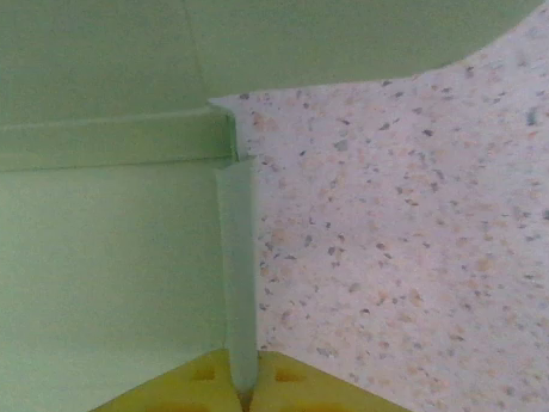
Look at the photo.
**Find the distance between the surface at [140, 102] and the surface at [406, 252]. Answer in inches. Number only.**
3.6

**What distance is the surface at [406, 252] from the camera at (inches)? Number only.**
5.8

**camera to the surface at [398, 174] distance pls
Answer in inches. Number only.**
5.7

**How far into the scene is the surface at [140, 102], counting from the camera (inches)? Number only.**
4.4

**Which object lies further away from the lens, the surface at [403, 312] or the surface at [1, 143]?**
surface at [403, 312]

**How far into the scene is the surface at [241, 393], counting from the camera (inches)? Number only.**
2.9

